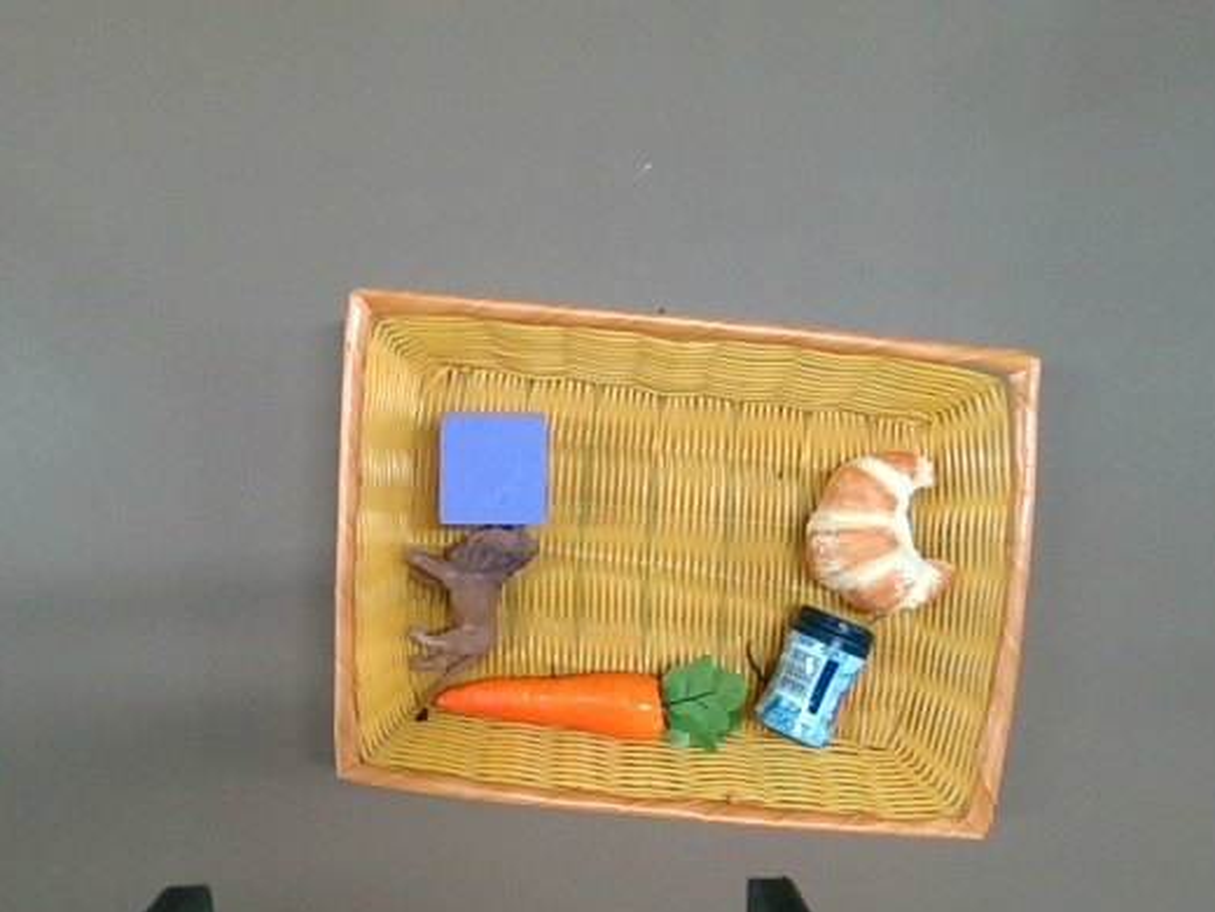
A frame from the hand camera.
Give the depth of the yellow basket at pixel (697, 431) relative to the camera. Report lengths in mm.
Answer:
568 millimeters, roughly.
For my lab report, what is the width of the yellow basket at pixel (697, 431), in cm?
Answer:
Roughly 39.5 centimeters.
